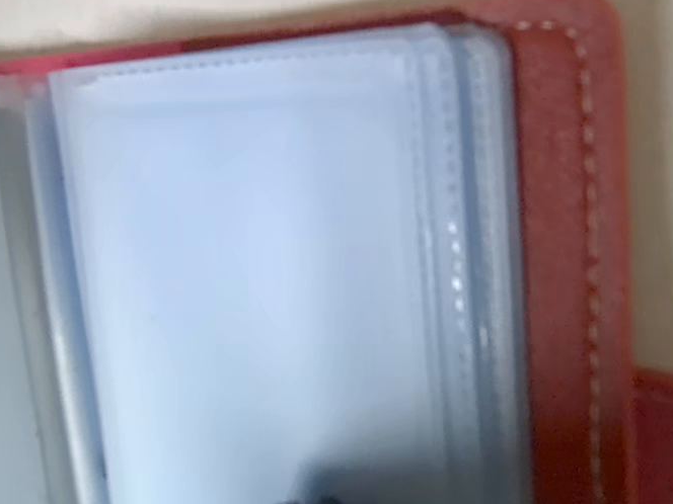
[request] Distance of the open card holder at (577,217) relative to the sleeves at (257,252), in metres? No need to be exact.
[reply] 0.04
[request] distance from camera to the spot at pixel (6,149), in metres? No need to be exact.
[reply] 0.11
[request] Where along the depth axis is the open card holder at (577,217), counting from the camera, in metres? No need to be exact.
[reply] 0.08
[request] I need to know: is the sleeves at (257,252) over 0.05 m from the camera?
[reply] Yes.
